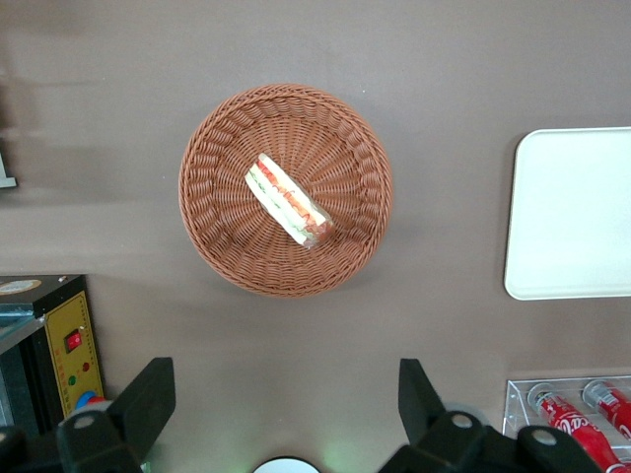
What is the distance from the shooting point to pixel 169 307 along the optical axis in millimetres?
620

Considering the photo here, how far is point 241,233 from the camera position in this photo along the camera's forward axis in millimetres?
579

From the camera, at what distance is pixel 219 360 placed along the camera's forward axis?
64.4 cm

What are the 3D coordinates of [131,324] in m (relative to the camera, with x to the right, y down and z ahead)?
(-0.307, 0.137, 0.626)

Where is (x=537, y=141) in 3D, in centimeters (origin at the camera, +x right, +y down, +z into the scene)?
(32.3, -14.8, 56.0)

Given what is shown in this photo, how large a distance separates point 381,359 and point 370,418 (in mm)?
118

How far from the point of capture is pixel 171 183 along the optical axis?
1.873 ft

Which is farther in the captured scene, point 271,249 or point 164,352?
point 164,352

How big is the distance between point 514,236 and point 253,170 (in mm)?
409

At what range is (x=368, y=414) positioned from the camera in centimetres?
67.3

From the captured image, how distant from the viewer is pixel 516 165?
566 millimetres

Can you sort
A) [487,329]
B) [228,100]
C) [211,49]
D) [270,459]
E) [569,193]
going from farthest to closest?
[270,459]
[487,329]
[569,193]
[211,49]
[228,100]

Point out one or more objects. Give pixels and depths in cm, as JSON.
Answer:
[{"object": "yellow panel", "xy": [69, 345], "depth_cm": 55.2}]

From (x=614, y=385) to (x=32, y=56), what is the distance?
1039 millimetres

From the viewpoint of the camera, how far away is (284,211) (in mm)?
481

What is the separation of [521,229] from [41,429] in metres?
0.741

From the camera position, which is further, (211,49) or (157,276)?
(157,276)

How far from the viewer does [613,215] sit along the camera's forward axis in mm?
588
